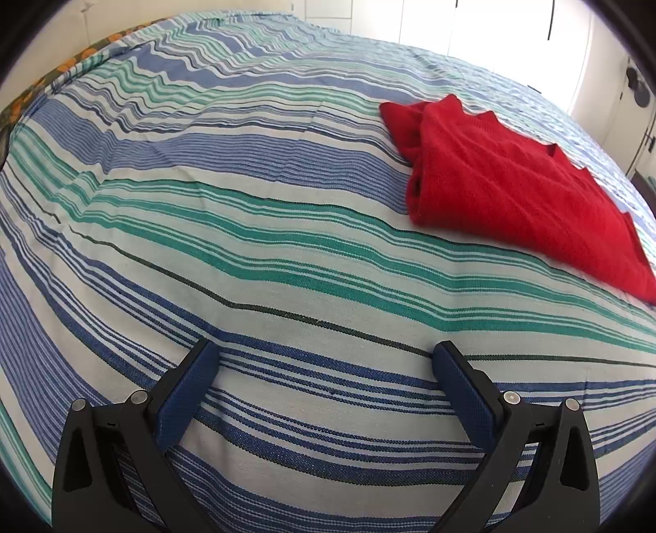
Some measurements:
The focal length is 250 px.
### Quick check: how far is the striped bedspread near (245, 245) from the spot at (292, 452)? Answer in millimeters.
119 mm.

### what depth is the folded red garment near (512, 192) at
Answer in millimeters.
149 mm.

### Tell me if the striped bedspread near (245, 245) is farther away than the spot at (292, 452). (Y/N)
Y.

